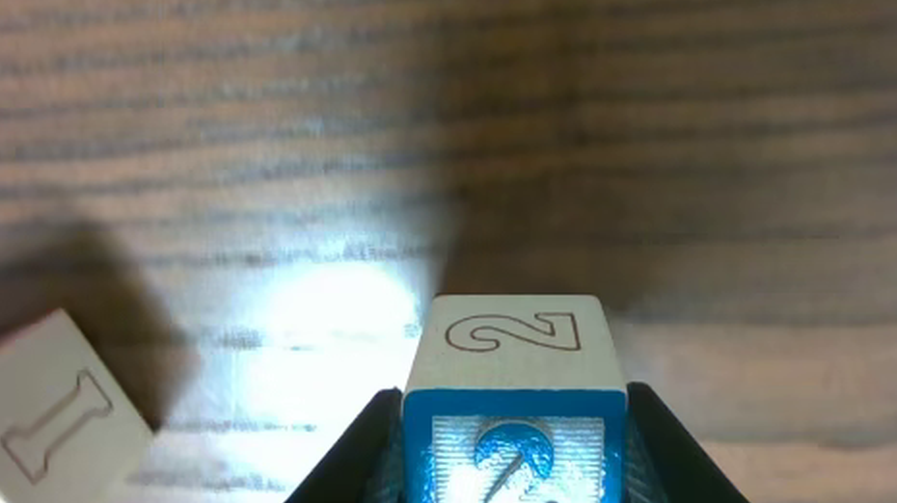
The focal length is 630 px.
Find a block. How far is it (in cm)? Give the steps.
Position in the image: (516, 388)
Edges: (404, 424), (624, 424)
Span in pixels = 624 - 404 = 220 px
Real span ≈ 2.8 cm
Depth = focal length × real span / span in pixels = 630 × 2.8 / 220 = 8.0 cm
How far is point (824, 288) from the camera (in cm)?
10.9
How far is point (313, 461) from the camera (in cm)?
12.1
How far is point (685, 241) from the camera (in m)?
0.11
